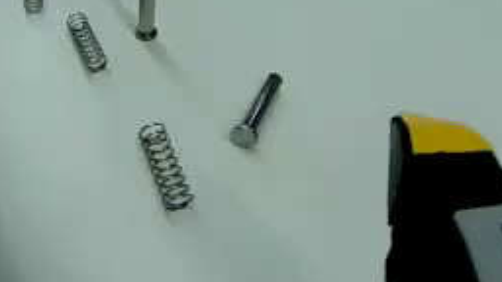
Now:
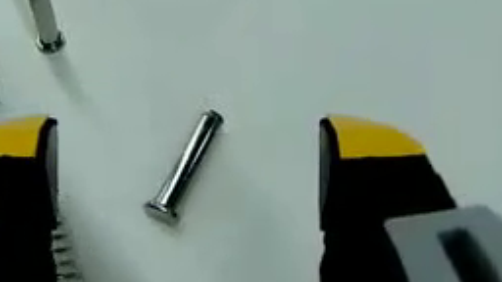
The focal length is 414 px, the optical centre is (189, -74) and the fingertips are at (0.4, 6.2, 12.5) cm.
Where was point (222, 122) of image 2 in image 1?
[281, 81]
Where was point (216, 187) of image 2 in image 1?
[281, 122]
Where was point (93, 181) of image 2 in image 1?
[188, 118]
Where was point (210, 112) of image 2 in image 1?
[273, 74]
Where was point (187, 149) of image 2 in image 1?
[260, 94]
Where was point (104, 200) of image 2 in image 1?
[198, 132]
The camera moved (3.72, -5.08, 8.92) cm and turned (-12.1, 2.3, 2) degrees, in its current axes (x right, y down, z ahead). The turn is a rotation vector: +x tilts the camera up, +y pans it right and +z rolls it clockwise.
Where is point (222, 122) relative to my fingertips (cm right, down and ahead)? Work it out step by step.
Match in image 1: (281, 81)
Lens distortion: large, but it has little effect on this depth
Corrected for the turn = (281, 81) rotated by (12.1, -2.3, -2) degrees = (263, -16)
Shift in y = -16 - 122 = -138 px
Pixels from centre = -16 - (-74) = 58 px
Depth = (focal length × move down - pixels from centre × move ahead) / shift = (414 × (-5.08) - 58 × 8.92) / (-138) = (-2103.12 - 517.36) / (-138) = -2620.48 / (-138) = 19.0 cm
Right of the camera ≈ 1.6 cm
Down from the camera ≈ 9.8 cm
From the fingertips = (right, down, depth) - fingertips = (1.6, 9.8, 19.0) - (0.4, 6.2, 12.5) = (1.2, 3.6, 6.5) cm
Is that point where the fingertips would close? no
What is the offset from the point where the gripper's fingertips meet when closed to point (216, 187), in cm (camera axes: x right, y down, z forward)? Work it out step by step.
Match in image 1: (281, 122)
Lens distortion: too large to triangulate
Estimated depth ≈ 16.2 cm
Right of the camera ≈ 1.2 cm
Down from the camera ≈ 11.9 cm
From the fingertips = (right, down, depth) - fingertips = (1.2, 11.9, 16.2) - (0.4, 6.2, 12.5) = (0.8, 5.7, 3.7) cm
Is that point where the fingertips would close? no
